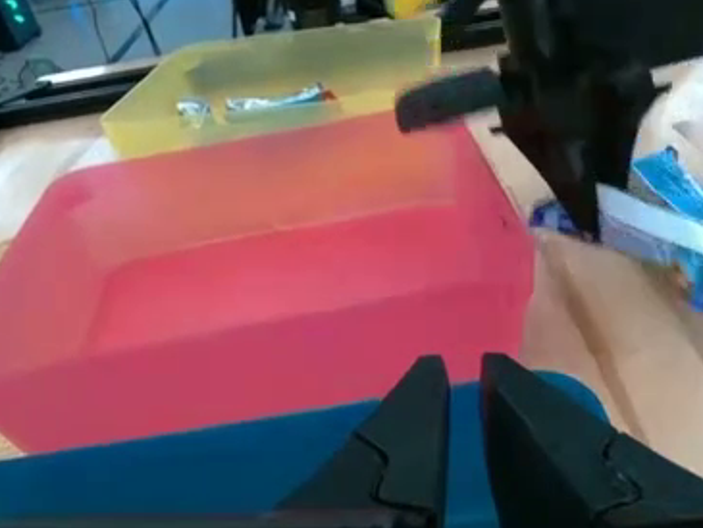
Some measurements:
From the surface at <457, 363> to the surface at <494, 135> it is 10.7 inches.
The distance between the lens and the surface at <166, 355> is 10.0 inches.
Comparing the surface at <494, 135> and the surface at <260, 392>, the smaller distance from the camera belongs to the surface at <260, 392>.
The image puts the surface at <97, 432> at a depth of 11.1 inches.
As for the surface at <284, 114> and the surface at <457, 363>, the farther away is the surface at <284, 114>.
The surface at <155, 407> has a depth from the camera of 10.8 inches.
